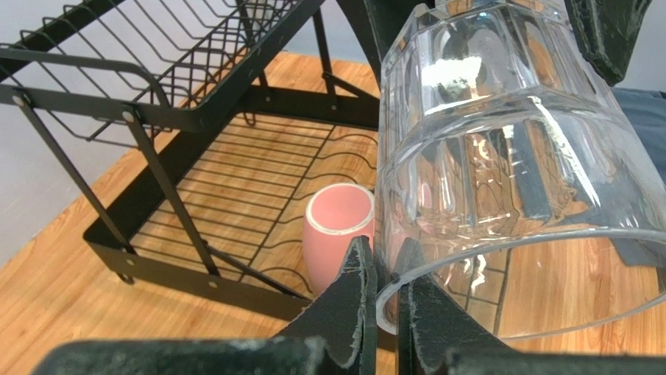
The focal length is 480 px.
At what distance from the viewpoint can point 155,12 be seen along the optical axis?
0.69 meters

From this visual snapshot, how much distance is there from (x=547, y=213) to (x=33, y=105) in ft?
1.22

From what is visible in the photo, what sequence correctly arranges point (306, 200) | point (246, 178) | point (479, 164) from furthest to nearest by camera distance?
point (246, 178) → point (306, 200) → point (479, 164)

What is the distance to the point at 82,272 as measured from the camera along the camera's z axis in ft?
1.84

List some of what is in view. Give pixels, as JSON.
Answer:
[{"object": "pink mug", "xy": [339, 239]}]

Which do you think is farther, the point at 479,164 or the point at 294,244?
the point at 294,244

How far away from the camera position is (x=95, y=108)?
336 millimetres

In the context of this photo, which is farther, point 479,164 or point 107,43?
point 107,43

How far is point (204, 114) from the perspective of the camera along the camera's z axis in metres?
0.30

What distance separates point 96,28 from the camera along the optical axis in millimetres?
620

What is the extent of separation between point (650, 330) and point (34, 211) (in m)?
0.68

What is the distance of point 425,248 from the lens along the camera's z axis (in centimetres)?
10.4

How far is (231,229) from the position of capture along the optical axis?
22.33 inches

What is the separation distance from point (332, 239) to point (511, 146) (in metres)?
0.28

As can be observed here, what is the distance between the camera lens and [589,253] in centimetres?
13.8

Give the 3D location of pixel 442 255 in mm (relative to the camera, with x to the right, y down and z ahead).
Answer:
(24, 14, 100)

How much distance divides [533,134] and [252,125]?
616 mm

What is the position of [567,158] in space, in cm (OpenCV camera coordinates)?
(5.2, -0.6, 10.1)
